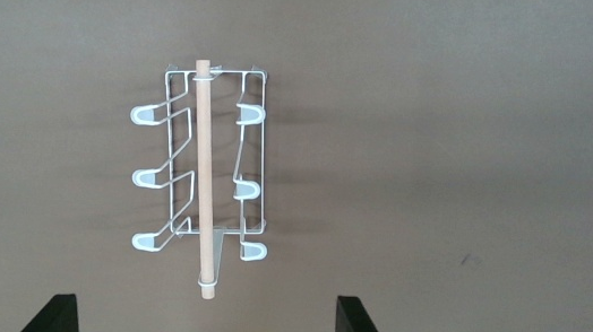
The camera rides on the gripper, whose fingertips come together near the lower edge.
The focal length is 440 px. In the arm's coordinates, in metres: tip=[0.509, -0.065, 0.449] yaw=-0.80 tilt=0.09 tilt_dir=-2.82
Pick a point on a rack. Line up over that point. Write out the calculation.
Rack: at (203, 176)
Spot straight below the gripper: (239, 147)
Offset right in the picture: about -0.032 m
Offset up in the picture: about -0.003 m
Picture right, in the arm's axes = (cos(yaw), sin(yaw)) = (cos(-0.80), sin(-0.80)) = (0.697, -0.717)
Picture up, in the arm's axes = (-sin(yaw), cos(yaw)) = (0.717, 0.697)
Move = offset right * picture right + offset up * picture up = -0.032 * (0.697, -0.717) + (-0.003) * (0.717, 0.697) = (-0.024, 0.021) m
New position = tip + move = (0.509, -0.065) + (-0.024, 0.021) = (0.485, -0.044) m
Distance to move = sqrt((-0.024)^2 + 0.021^2) = 0.032 m
Lined up before moving (within 0.02 m)? 0.032 >= 0.02, so no
